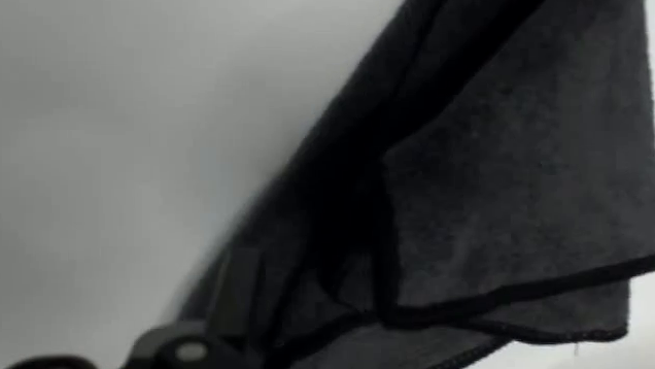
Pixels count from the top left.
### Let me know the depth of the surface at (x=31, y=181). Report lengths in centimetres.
The camera is 23.0 centimetres from the surface at (x=31, y=181).

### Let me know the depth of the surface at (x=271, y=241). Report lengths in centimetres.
The camera is 24.7 centimetres from the surface at (x=271, y=241).

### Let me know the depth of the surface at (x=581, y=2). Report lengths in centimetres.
The camera is 23.3 centimetres from the surface at (x=581, y=2).

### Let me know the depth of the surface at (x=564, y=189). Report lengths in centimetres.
The camera is 22.5 centimetres from the surface at (x=564, y=189).

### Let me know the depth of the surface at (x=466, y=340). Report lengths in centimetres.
The camera is 26.8 centimetres from the surface at (x=466, y=340).

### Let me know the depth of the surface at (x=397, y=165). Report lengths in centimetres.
The camera is 20.4 centimetres from the surface at (x=397, y=165).

